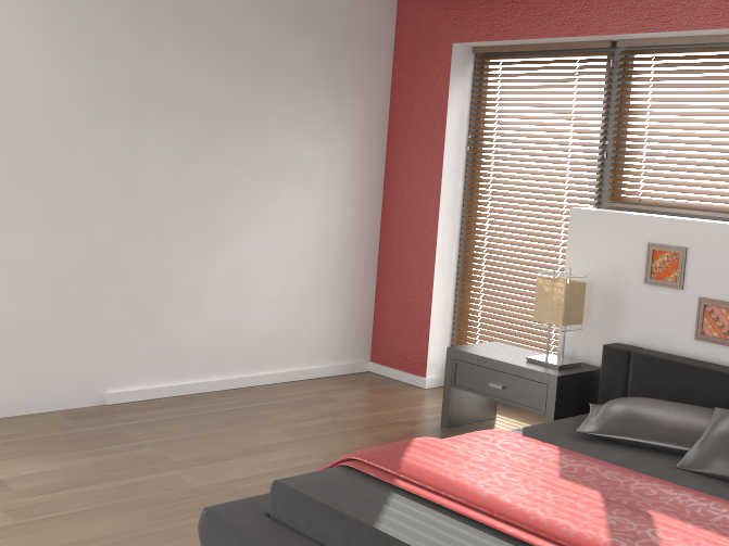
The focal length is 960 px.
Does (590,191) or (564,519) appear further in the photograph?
(590,191)

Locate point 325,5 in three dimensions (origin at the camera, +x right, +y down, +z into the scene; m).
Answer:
(-0.23, -1.59, 5.66)

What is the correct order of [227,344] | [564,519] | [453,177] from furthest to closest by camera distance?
[453,177] > [227,344] > [564,519]

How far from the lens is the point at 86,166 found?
4764 millimetres

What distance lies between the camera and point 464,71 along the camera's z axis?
583 cm

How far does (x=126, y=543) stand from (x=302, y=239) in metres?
2.74

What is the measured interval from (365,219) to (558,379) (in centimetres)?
195

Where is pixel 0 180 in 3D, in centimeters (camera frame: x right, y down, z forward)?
(-172, -44, 447)

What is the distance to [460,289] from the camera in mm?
5962

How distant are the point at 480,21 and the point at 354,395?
2.30 metres

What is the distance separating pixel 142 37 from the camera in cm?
487

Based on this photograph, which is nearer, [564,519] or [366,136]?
[564,519]

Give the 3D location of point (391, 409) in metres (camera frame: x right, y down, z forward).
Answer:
(0.15, 0.76, 5.40)

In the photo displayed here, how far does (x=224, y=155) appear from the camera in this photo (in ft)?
17.5

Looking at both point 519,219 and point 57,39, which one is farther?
point 519,219

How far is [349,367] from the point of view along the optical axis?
6177 millimetres

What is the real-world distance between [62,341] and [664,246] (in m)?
2.99

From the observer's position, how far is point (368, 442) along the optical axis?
4.75 metres

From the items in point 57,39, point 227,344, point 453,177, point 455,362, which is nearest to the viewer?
point 57,39

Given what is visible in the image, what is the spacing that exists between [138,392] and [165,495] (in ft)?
4.61

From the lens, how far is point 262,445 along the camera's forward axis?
4.56m

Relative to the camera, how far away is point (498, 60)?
578 cm

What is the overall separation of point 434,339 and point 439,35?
1856 mm
